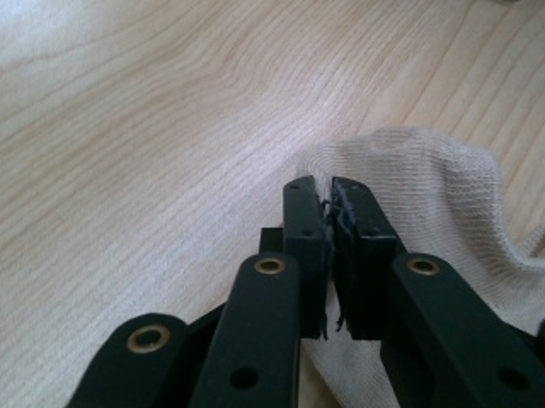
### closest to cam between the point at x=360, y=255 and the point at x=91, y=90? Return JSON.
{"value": "point at x=360, y=255"}

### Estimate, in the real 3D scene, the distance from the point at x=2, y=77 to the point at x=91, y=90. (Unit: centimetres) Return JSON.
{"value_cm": 2.7}

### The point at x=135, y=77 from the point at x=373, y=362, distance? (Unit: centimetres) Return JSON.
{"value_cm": 11.1}

